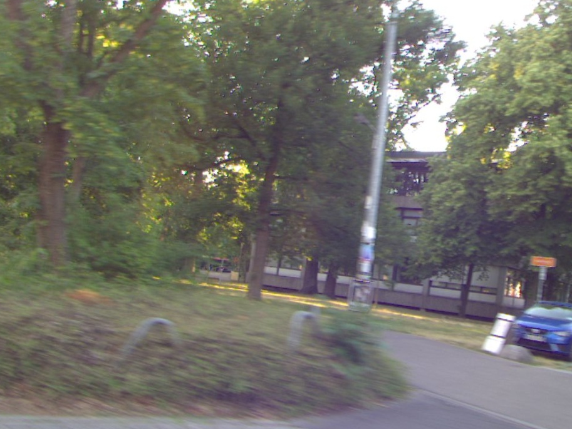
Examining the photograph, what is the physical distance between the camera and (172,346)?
6.73 m

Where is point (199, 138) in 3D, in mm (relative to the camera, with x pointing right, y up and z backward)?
(-2600, 2243, -20348)

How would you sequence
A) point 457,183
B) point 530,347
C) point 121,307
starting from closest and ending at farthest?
point 121,307
point 530,347
point 457,183

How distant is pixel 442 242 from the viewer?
2927cm

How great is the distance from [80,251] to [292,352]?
605 cm

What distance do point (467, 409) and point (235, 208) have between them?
1443 centimetres

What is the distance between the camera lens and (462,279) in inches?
1560

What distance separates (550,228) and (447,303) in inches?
767

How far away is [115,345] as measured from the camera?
663 centimetres

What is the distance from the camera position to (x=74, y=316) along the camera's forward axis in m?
7.36

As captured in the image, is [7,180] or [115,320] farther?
[7,180]

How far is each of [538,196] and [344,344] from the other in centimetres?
2025

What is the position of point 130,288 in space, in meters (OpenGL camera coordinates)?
(-2.69, -1.28, -11.38)

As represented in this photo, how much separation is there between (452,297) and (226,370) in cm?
4118

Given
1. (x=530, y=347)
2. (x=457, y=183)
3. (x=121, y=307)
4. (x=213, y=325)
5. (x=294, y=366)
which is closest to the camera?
(x=294, y=366)

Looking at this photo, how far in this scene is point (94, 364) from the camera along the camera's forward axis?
6.30 meters

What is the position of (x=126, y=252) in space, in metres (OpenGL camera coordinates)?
(-2.84, -0.68, -11.85)

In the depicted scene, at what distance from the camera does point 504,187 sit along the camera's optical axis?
26707mm

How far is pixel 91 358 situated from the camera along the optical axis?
6337 millimetres

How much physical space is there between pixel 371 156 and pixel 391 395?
43.8ft

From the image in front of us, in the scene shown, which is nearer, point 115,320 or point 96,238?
point 115,320

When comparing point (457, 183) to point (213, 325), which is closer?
point (213, 325)

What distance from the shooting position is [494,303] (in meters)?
43.0
